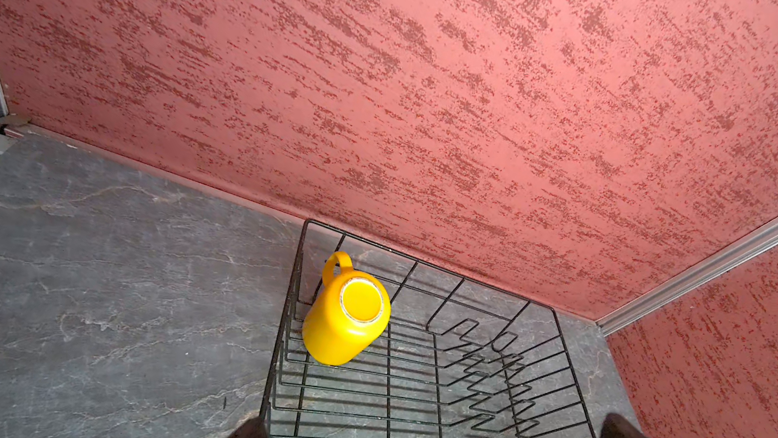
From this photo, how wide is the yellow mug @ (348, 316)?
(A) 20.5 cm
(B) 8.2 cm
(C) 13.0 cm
(B) 8.2 cm
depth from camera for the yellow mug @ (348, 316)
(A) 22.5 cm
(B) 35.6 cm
(B) 35.6 cm
